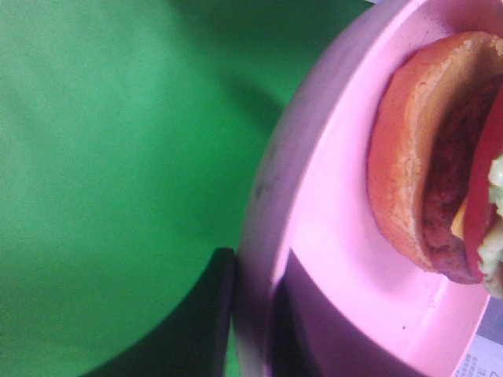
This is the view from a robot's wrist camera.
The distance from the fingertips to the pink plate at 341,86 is 6.3 cm.
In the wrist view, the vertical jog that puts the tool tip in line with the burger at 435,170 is 2.1 cm up.
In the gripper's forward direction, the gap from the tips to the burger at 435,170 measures 3.4 cm.
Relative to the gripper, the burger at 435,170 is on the right.
